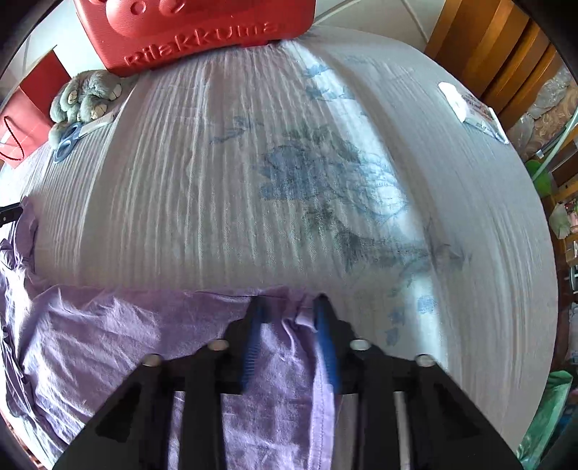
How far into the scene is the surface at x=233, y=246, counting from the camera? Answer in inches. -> 5.3 in
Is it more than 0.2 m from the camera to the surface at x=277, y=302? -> no
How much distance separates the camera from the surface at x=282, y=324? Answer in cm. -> 12.8 cm
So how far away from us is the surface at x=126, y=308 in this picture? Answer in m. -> 0.131 m
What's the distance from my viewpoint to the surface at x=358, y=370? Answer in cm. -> 6.9 cm
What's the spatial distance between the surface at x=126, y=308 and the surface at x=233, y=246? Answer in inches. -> 3.9 in
